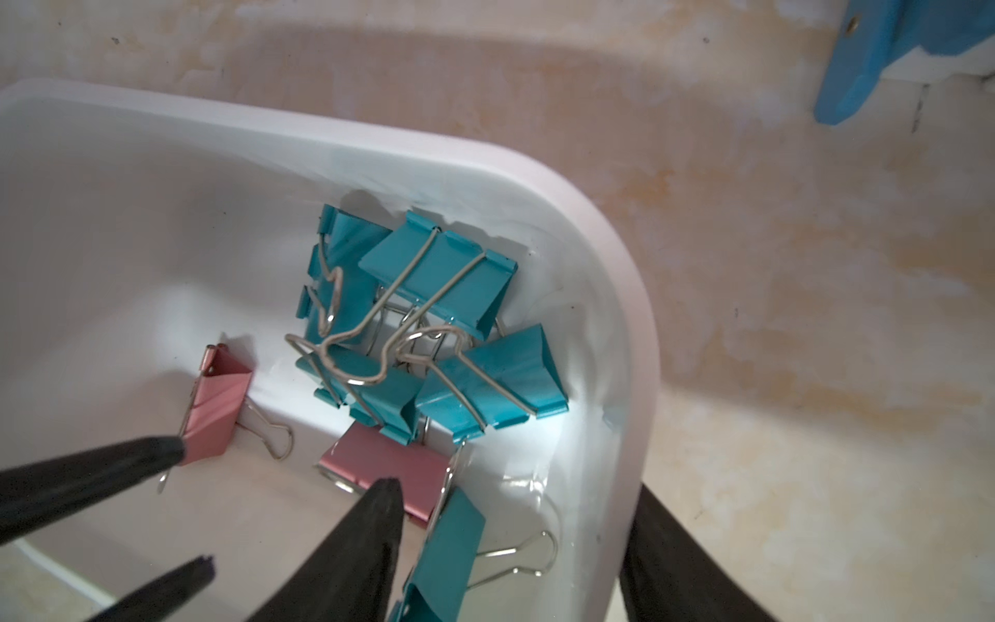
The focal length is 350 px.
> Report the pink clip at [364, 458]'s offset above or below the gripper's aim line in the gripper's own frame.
You'd move 3.7 centimetres down.
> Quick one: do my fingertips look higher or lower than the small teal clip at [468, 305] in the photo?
In the photo, the fingertips appear lower than the small teal clip at [468, 305].
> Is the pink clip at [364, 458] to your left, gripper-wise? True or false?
true
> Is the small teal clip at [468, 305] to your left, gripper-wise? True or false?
true
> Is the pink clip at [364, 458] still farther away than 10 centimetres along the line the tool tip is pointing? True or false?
false
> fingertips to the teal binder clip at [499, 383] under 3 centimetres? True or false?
false
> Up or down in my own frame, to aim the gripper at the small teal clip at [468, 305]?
It's up.
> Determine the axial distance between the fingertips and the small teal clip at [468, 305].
About 6.5 centimetres, forward only.
